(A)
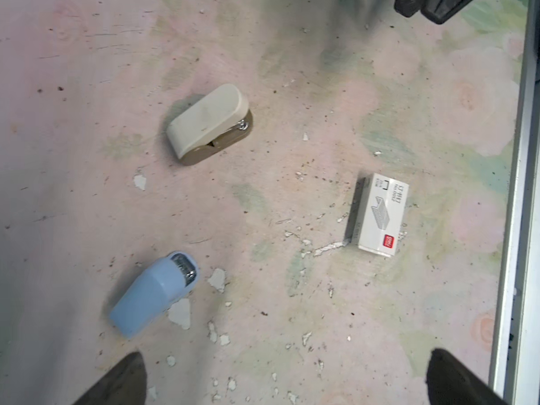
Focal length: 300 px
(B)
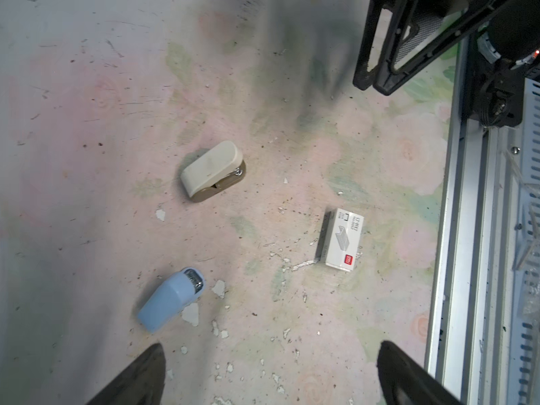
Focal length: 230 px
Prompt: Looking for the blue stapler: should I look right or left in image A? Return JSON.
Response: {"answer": "left"}

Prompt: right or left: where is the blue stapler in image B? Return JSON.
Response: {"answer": "left"}

